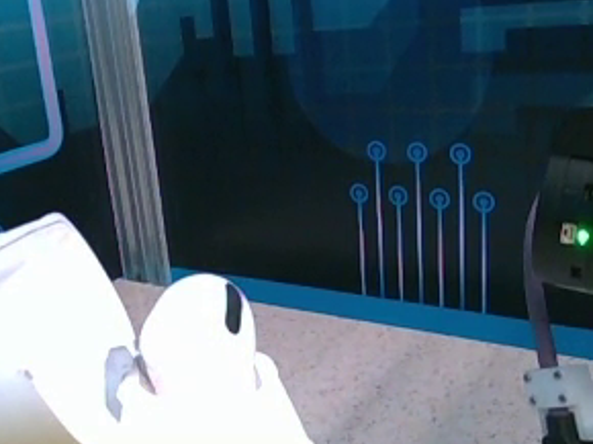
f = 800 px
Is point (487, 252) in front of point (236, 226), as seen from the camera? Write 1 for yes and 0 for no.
1
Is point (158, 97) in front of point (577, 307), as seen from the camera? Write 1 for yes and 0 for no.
0
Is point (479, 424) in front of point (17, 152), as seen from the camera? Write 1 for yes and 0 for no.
1
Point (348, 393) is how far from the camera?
About 0.559 metres from the camera.
